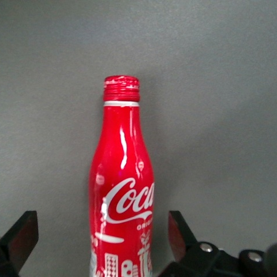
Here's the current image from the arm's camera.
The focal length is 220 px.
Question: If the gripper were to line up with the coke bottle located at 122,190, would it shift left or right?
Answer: right

